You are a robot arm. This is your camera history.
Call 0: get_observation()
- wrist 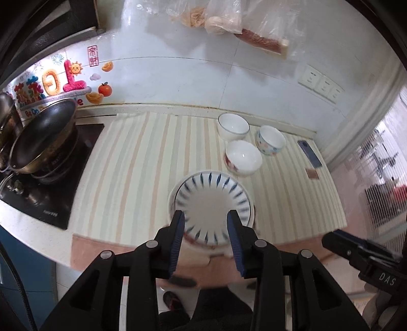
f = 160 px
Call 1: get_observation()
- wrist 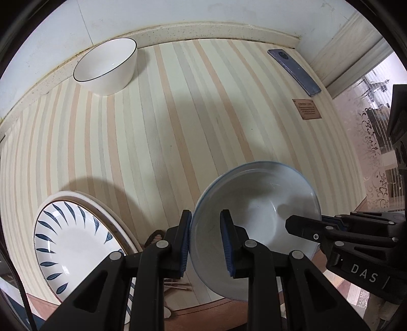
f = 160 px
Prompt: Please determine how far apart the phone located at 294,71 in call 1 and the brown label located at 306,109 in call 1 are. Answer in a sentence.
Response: The straight-line distance between the phone located at 294,71 in call 1 and the brown label located at 306,109 in call 1 is 11.5 centimeters.

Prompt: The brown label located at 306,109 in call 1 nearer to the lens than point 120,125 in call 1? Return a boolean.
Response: false

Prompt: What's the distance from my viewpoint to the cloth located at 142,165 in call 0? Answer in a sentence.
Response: Along the camera's viewing axis, the cloth located at 142,165 in call 0 is 41.5 centimeters out.

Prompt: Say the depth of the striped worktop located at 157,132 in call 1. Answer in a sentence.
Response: The striped worktop located at 157,132 in call 1 sits 20.1 centimeters from the camera.

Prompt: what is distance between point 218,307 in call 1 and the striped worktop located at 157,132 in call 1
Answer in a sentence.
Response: The distance of point 218,307 in call 1 from the striped worktop located at 157,132 in call 1 is about 26.7 centimeters.

